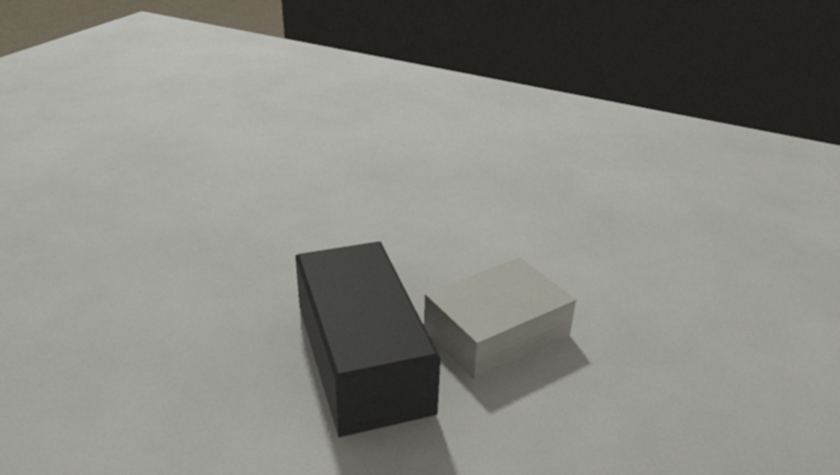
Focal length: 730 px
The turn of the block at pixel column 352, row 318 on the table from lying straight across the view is 72 degrees.
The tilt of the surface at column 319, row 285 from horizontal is 0 degrees.
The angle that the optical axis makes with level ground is 33 degrees.
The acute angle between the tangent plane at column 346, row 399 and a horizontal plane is 90 degrees.
